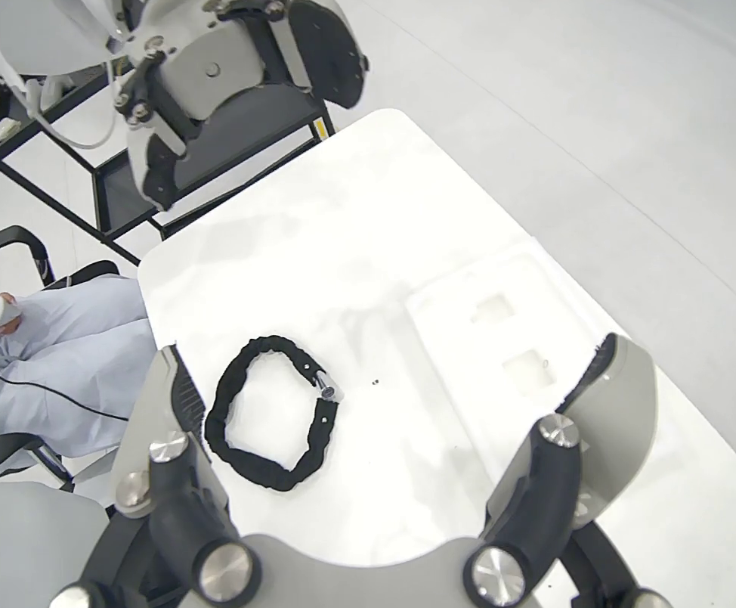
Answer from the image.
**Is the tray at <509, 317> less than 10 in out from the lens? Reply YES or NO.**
NO.

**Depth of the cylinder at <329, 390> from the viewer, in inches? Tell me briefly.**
Roughly 19.0 in from the viewpoint.

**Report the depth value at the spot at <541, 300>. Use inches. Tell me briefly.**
The camera is 18.5 in from the spot at <541, 300>.

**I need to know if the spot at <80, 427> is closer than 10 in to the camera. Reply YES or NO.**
NO.

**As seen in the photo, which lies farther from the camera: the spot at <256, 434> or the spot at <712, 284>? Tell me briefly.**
It's the spot at <712, 284>.

